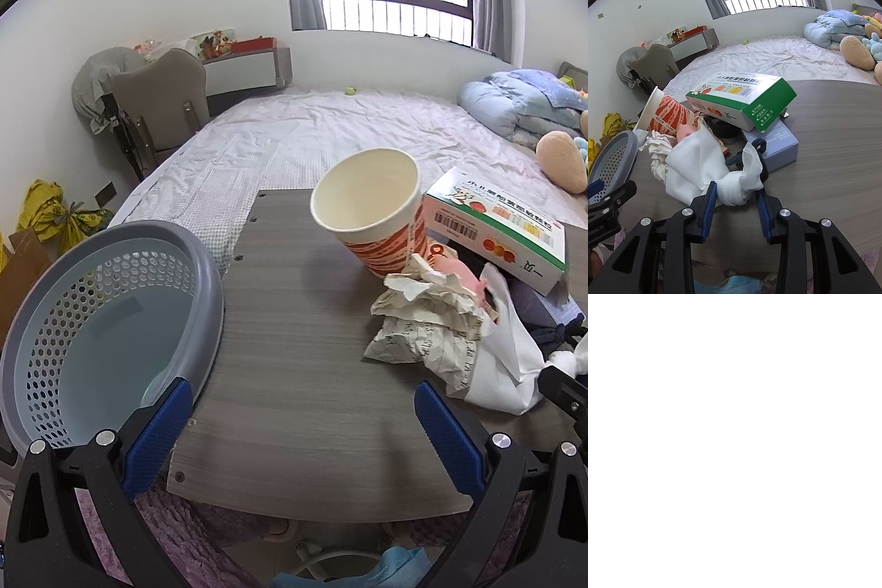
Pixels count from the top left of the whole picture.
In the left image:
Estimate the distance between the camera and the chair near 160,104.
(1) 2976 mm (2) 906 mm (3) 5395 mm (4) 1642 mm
(2)
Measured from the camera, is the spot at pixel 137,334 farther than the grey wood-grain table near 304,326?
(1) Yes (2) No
(1)
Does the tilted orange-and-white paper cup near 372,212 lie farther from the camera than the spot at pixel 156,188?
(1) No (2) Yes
(1)
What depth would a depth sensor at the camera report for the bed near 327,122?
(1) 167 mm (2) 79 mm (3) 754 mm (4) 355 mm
(3)
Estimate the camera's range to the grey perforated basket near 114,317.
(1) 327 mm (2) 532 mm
(1)
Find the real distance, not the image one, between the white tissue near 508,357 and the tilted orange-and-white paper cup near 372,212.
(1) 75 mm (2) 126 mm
(2)
